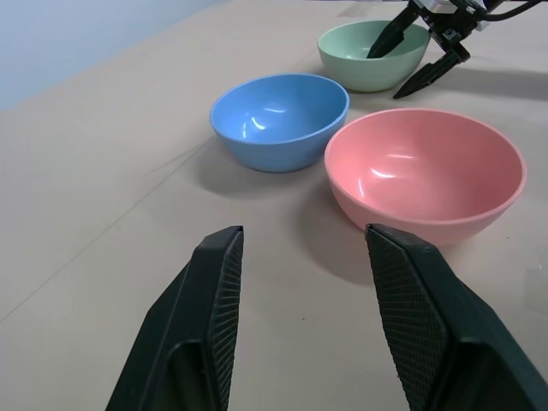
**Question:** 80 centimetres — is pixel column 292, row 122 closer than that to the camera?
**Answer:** yes

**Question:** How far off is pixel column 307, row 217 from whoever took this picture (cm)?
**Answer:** About 27.1 centimetres from the camera.

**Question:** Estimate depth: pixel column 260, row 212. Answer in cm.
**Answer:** The camera is 28.4 centimetres from pixel column 260, row 212.

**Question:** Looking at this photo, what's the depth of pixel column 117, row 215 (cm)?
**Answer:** The depth is 30.6 centimetres.

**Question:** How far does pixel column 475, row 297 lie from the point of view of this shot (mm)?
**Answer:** It's roughly 64 millimetres from the lens.

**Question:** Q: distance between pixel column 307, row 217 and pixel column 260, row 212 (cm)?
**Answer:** Roughly 4.0 centimetres.

